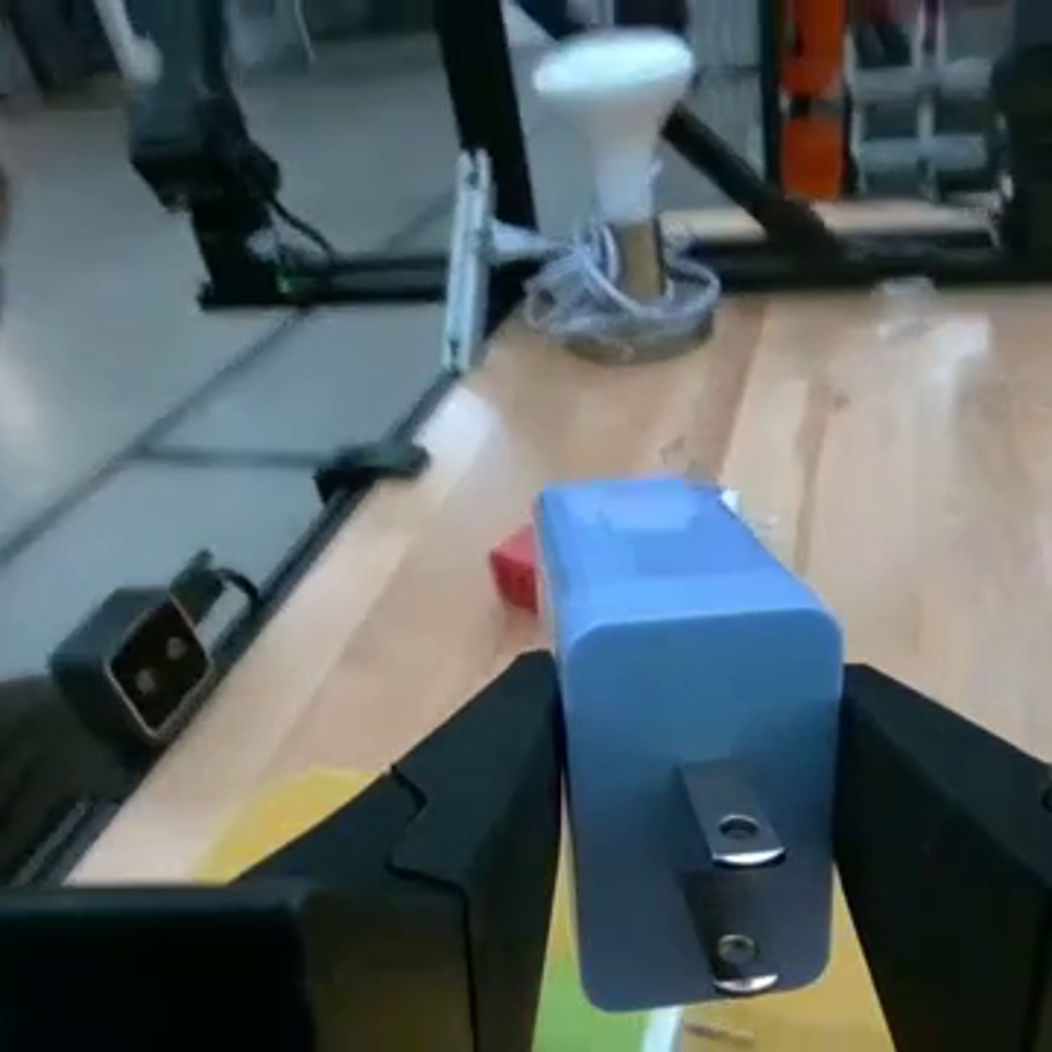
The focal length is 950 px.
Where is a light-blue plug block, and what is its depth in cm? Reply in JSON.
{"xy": [696, 632], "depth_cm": 8.9}
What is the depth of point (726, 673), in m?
0.090
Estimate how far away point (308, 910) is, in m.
0.036
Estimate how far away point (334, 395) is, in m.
2.540
